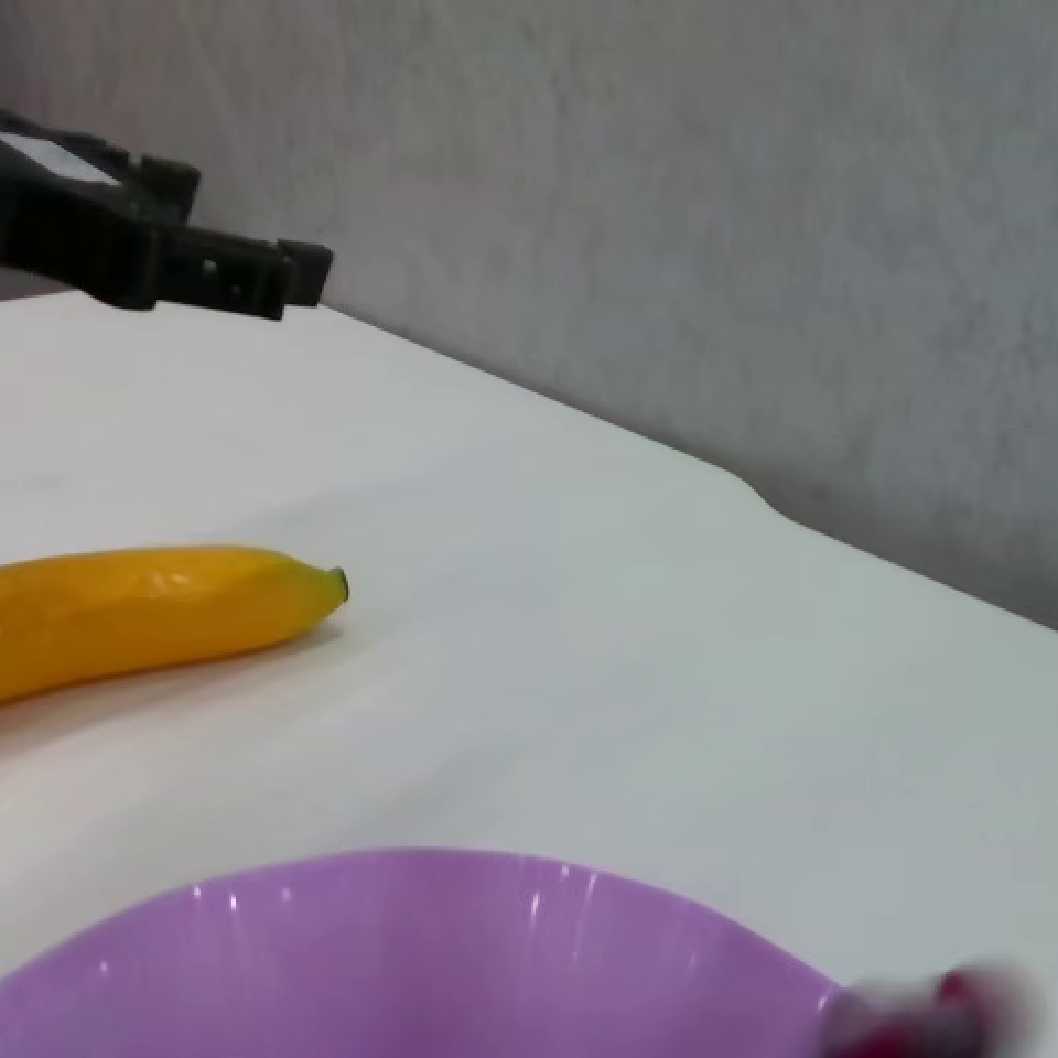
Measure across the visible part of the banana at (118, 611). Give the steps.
True span ≈ 4.0 cm
Edges: (102, 552), (135, 671)
Apparent span = √((135 − 102)² + (671 − 552)²) = 123 px
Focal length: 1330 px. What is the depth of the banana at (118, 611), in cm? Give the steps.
Depth = focal length × true span ÷ apparent span = 1330 × 4.0 ÷ 123 = 43.3 cm
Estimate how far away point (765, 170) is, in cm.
63.4
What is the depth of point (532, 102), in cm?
71.2
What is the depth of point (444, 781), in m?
0.410
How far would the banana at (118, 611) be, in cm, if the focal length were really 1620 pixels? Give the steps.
Depth = focal length × true span ÷ apparent span = 1620 × 4.0 ÷ 123 = 52.7 cm
